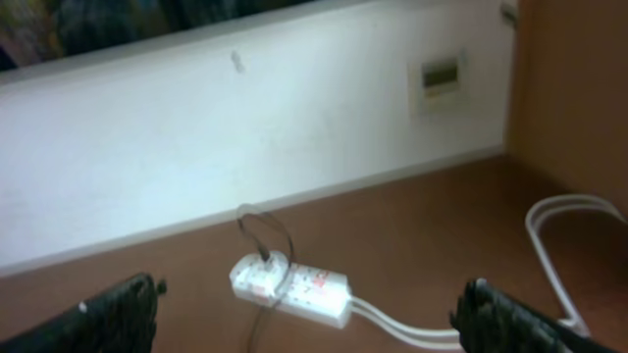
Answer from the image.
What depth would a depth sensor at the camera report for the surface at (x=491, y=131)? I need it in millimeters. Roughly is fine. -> About 775 millimetres.
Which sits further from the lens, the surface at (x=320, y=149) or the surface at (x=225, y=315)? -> The surface at (x=320, y=149).
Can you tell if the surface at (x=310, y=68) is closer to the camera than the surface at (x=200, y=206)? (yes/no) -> Yes.
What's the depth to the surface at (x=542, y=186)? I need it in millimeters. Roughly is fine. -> About 641 millimetres.
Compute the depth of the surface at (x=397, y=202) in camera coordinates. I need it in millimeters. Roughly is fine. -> About 680 millimetres.
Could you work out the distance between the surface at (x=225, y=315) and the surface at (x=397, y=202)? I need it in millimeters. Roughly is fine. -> About 402 millimetres.
